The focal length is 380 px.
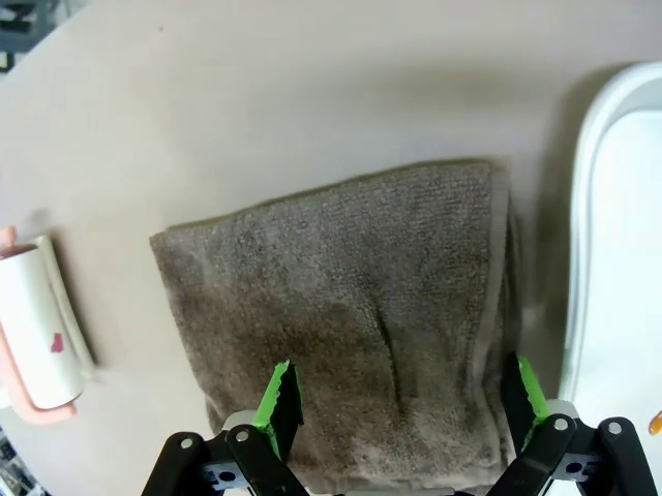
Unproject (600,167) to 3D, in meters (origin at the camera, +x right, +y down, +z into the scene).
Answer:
(0.103, -0.034, 0.112)

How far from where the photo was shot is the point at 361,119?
13.6 centimetres

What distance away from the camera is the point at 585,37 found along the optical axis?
0.325ft

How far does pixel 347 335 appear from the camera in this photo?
0.491ft

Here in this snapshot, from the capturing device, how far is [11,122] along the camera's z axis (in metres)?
0.20

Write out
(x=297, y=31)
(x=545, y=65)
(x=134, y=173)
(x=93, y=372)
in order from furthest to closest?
(x=93, y=372), (x=134, y=173), (x=297, y=31), (x=545, y=65)

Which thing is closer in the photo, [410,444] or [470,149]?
[470,149]

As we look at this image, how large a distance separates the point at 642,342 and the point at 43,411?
347 millimetres

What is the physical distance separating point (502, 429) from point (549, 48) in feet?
0.51

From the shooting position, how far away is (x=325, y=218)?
0.446ft

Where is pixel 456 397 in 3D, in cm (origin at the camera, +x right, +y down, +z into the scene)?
(5.3, 5.6, 14.0)

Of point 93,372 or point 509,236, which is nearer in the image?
point 509,236

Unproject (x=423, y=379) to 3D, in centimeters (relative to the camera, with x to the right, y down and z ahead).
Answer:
(4.0, 4.9, 14.4)

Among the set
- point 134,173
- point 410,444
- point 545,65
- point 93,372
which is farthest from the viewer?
point 93,372

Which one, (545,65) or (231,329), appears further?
(231,329)

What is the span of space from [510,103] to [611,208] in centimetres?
5.7

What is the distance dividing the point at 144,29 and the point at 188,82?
0.149 feet

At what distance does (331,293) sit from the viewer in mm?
145

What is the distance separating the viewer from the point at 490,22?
11.0 cm

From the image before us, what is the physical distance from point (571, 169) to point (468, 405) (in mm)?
101

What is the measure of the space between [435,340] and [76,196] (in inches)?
8.39

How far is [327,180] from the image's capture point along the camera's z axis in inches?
5.77

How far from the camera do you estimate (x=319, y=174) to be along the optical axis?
0.15 m
